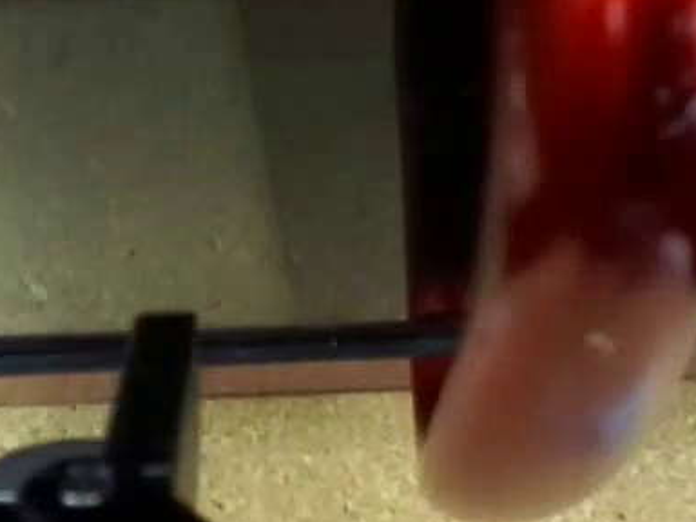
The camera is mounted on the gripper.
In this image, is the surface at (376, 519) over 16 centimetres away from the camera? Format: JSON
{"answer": true}
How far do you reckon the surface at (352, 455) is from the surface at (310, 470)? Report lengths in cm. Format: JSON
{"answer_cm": 1.1}
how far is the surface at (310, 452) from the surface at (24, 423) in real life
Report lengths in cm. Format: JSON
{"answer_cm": 7.5}
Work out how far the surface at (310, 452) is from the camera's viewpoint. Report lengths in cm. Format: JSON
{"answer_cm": 34.1}
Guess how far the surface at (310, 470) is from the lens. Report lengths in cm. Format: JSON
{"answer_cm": 33.9}
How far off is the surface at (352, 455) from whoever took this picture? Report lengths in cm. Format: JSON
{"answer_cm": 34.1}
